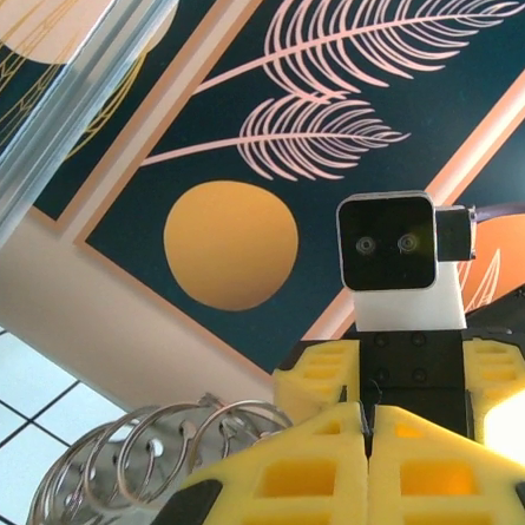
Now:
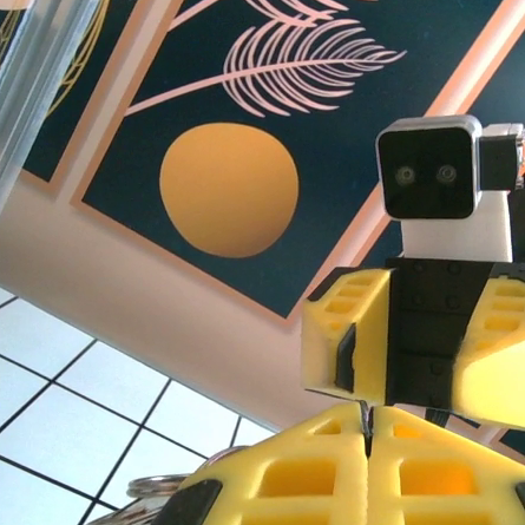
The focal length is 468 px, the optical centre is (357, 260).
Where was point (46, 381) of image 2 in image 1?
[24, 420]
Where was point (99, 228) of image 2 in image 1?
[98, 269]
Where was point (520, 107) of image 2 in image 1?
[513, 193]
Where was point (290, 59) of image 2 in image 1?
[303, 130]
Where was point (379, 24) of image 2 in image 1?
[387, 107]
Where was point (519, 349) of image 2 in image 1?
moved
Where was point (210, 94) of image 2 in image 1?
[224, 155]
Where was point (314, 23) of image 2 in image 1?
[328, 100]
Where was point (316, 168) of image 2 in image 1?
[316, 231]
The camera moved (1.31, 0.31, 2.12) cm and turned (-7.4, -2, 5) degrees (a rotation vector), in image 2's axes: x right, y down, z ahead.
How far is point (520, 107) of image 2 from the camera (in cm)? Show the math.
Match in image 1: (513, 193)
Lens distortion: small
With the camera's turn undone = (513, 193) rotated by (7.4, 2, -5) degrees = (527, 114)
Parallax in x = 527 - 520 = 7 px, too small to triangulate
Depth by eye ~ 58.8 cm
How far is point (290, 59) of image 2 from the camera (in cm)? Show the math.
Match in image 1: (303, 130)
Lens distortion: small
With the camera's turn undone = (303, 130) rotated by (7.4, 2, -5) degrees = (303, 68)
Parallax in x = 303 - 290 = 13 px
Pixels from centre = 303 - 357 = -54 px
Depth = (focal length * move right - pixels from centre * move ahead) / parallax = (468 * 1.31 - (-54) * 2.12) / 13 = (613.08 - (-114.48)) / 13 = 727.56 / 13 = 56.0 cm
